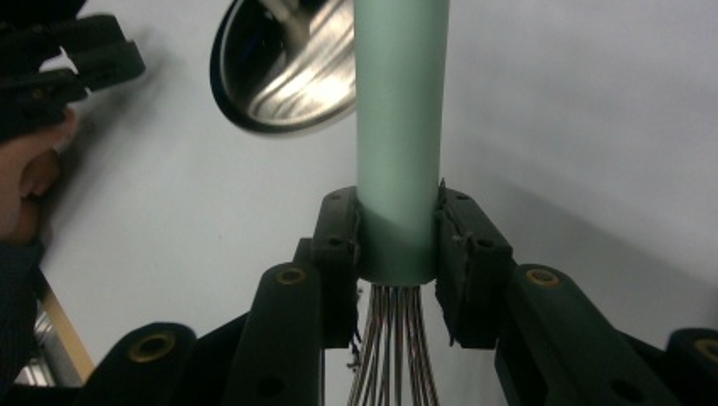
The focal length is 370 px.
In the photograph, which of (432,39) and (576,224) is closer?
(432,39)

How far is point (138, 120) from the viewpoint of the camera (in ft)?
0.909

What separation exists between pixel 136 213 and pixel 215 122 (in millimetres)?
84

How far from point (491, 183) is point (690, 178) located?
69 millimetres

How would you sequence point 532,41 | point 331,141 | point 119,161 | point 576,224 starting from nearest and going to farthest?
point 576,224
point 532,41
point 331,141
point 119,161

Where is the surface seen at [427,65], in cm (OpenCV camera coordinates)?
(1.6, -3.2, 8.4)

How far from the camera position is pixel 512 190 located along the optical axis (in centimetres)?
15.8

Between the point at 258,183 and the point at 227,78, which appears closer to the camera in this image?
the point at 258,183

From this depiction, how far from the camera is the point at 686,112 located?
140 mm

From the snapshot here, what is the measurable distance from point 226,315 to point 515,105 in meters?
0.181

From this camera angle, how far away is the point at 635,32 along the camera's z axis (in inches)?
6.08

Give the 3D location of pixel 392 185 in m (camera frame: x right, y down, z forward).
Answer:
(0.008, -0.004, 0.090)

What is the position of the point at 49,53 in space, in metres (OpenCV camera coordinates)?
(-0.214, -0.104, 0.254)

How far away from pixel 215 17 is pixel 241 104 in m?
0.092

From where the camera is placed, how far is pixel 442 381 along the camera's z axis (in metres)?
0.149

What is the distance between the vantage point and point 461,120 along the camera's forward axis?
0.574ft

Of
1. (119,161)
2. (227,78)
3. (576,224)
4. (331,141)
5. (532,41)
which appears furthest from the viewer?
(119,161)

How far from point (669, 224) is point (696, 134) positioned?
0.036 m

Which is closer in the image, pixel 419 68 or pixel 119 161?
pixel 419 68

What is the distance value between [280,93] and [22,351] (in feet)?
0.859

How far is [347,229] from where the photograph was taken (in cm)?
8.5

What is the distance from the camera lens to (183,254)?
0.731 feet

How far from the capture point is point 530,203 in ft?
0.503
